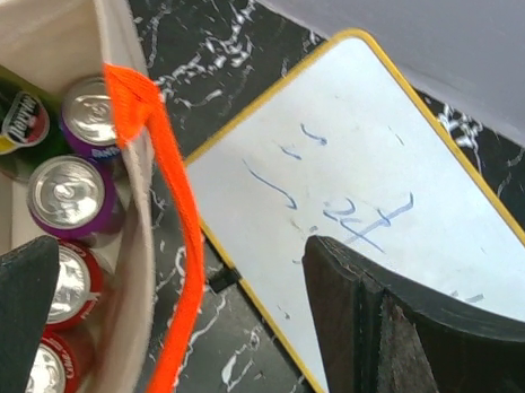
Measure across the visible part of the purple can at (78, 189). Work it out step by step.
Physical size ≈ 6.0 cm
Edges: (66, 238), (87, 160)
Size in pixels = √((87 - 66)² + (238 - 160)²) = 81 px
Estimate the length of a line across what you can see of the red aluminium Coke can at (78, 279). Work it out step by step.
Physical size ≈ 5.7 cm
Edges: (72, 325), (84, 246)
Size in pixels = √((84 - 72)² + (325 - 246)²) = 80 px
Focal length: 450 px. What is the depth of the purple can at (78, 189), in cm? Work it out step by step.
Depth = focal length × physical size / size in pixels = 450 × 6.0 / 81 = 33.3 cm
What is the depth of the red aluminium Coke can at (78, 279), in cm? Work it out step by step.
Depth = focal length × physical size / size in pixels = 450 × 5.7 / 80 = 32.1 cm
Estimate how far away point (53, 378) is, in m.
0.299
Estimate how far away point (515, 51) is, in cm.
40.9
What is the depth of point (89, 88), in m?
0.338
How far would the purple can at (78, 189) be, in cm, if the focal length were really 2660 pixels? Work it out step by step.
Depth = focal length × physical size / size in pixels = 2660 × 6.0 / 81 = 197.0 cm
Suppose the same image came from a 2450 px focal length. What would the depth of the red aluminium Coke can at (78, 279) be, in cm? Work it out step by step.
Depth = focal length × physical size / size in pixels = 2450 × 5.7 / 80 = 174.6 cm
